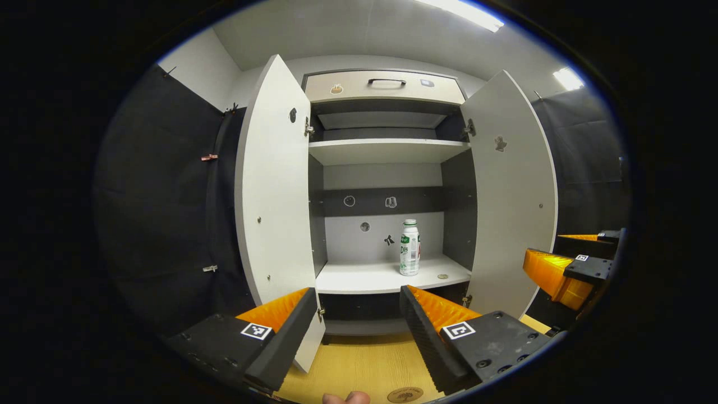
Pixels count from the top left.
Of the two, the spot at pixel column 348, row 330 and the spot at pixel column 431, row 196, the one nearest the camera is the spot at pixel column 348, row 330.
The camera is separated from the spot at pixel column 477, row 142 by 390 millimeters.
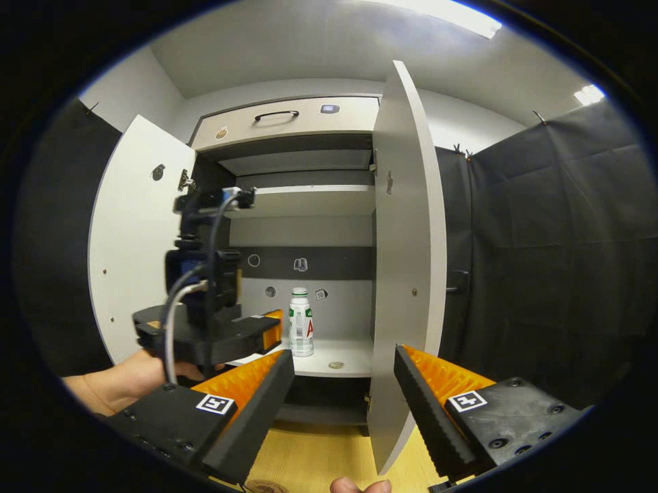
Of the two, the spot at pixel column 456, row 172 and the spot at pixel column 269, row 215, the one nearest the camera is the spot at pixel column 269, row 215.
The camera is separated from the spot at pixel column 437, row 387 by 77 millimeters.
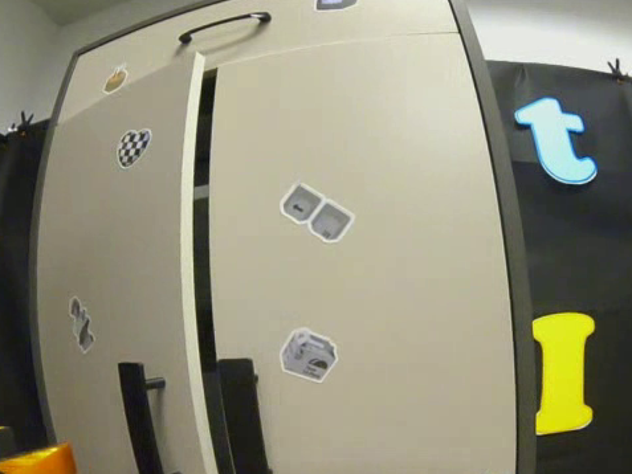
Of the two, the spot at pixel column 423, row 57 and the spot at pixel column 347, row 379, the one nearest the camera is the spot at pixel column 347, row 379.
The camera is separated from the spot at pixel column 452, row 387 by 286 millimeters.
